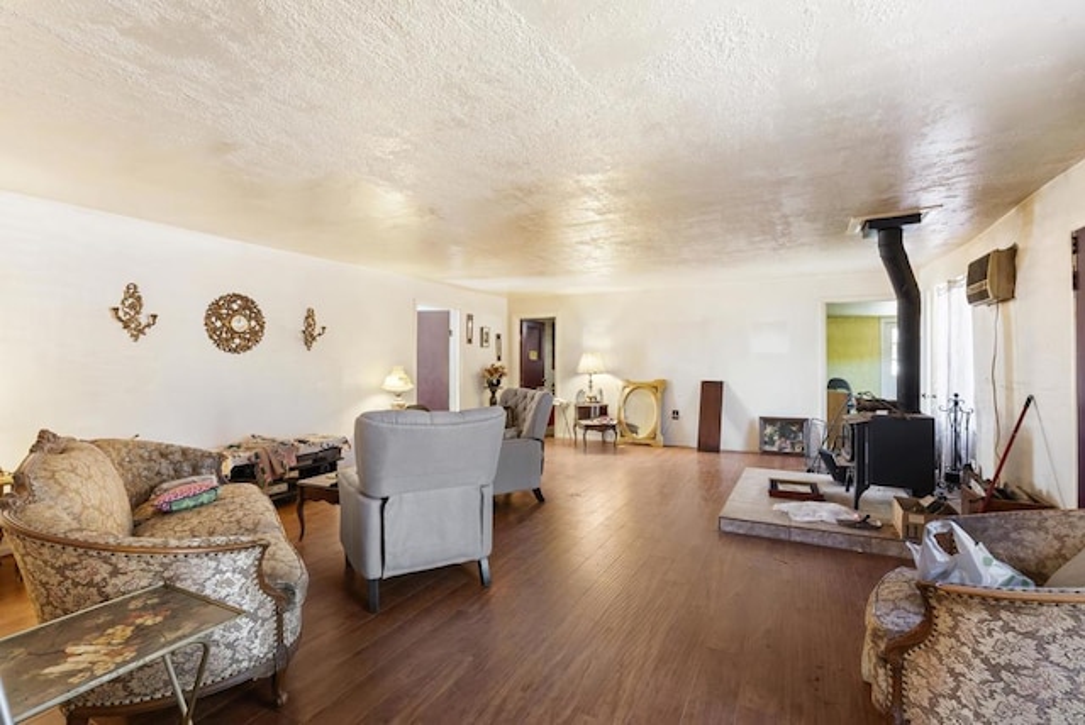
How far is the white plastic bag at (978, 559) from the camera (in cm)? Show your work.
Opposite edges: (916, 571), (1034, 582)
Physical size: about 36.8 cm
Apparent size = sqrt((1034 - 916)^2 + (582 - 571)^2) = 119 px
Focal length: about 510 px
Depth = focal length * physical size / apparent size = 510 * 36.8 / 119 = 157.7 cm
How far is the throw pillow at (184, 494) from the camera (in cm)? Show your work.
Opposite edges: (150, 500), (219, 484)
Physical size: about 40.4 cm
Apparent size = sqrt((219 - 150)^2 + (500 - 484)^2) = 71 px
Depth = focal length * physical size / apparent size = 510 * 40.4 / 71 = 290.2 cm
